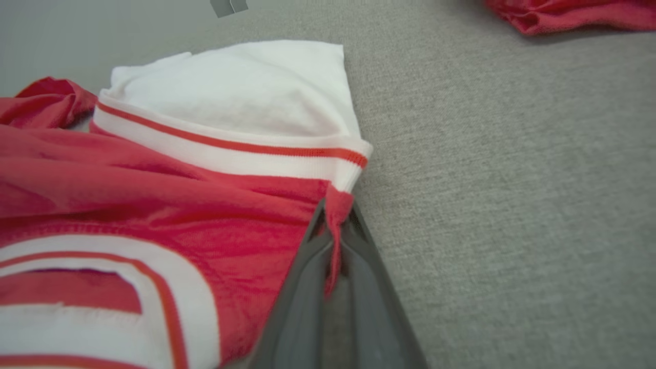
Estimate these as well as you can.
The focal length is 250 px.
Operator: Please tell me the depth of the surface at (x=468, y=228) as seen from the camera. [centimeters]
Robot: Approx. 8.4 cm.
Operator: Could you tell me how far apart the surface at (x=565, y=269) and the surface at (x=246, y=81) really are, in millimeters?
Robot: Approx. 137 mm.
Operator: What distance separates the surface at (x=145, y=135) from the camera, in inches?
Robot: Approx. 4.7 in.
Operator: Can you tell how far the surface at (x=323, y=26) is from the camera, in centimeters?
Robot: Approx. 18.8 cm.
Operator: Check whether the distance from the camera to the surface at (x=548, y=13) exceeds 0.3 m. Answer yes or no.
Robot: No.
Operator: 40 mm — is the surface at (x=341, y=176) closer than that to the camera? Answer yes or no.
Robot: No.
